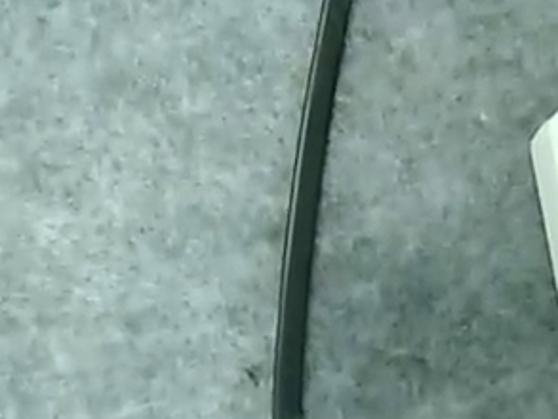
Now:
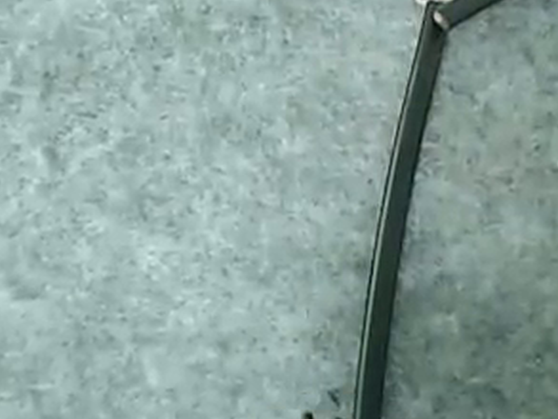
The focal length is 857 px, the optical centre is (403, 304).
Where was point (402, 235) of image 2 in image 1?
[318, 198]
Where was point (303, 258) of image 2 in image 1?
[213, 226]
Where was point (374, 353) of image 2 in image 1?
[292, 327]
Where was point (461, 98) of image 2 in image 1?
[376, 45]
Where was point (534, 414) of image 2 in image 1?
[461, 383]
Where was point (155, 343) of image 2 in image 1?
[60, 324]
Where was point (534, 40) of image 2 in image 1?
out of view
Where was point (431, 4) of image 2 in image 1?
out of view
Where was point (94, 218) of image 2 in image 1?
out of view
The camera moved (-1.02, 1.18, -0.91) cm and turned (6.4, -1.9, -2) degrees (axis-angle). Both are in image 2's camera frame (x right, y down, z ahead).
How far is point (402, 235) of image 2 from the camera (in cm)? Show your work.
In image 1: (318, 198)
Lens distortion: small
With the camera's turn undone = (318, 198) rotated by (-6.4, 1.9, 2) degrees = (349, 292)
Shift in y = 292 - 235 = 57 px
Pixels from centre = 292 - 304 = -12 px
Depth = (focal length * move down - pixels from centre * move ahead) / shift = (857 * 1.18 - (-12) * (-0.91)) / 57 = (1011.26 - 10.92) / 57 = 1000.34 / 57 = 17.5 cm
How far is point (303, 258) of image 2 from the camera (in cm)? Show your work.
In image 1: (213, 226)
Lens distortion: small
With the camera's turn undone = (213, 226) rotated by (-6.4, 1.9, 2) degrees = (245, 316)
Shift in x = 245 - 303 = -58 px
Pixels from centre = 245 - 403 = -158 px
Depth = (focal length * move right - pixels from centre * move ahead) / shift = (857 * (-1.02) - (-158) * (-0.91)) / (-58) = (-874.14 - 143.78) / (-58) = -1017.92 / (-58) = 17.6 cm
